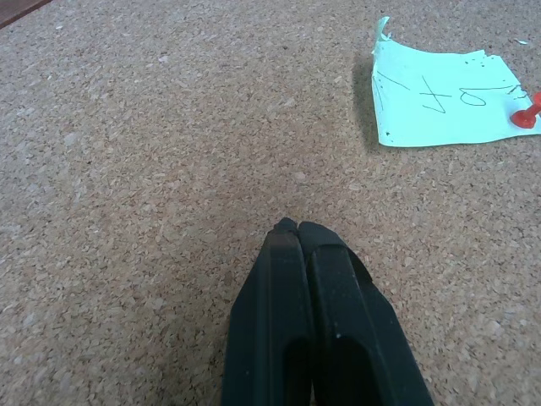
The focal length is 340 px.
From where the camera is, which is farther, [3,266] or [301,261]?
[3,266]

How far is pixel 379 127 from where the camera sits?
0.129 metres

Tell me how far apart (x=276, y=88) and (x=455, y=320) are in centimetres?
10.7

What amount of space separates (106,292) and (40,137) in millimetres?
71

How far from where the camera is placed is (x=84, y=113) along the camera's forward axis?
133 millimetres

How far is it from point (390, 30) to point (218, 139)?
106mm

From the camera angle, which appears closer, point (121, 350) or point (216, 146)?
point (121, 350)

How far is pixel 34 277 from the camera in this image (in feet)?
0.326

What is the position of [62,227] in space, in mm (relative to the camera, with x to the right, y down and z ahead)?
(-68, 8, 108)

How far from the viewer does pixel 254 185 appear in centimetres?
11.7

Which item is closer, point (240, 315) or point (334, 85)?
point (240, 315)

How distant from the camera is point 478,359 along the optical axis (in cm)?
9.0

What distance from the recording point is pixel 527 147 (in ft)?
0.419

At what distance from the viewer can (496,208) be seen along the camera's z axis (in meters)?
0.114

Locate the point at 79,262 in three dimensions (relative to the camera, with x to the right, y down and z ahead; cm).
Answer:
(-5.9, 1.8, 10.2)

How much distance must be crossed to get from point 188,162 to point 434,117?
0.322 feet

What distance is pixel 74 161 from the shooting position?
0.121 metres

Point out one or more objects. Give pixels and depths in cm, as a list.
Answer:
- note (439, 94): 14.0 cm
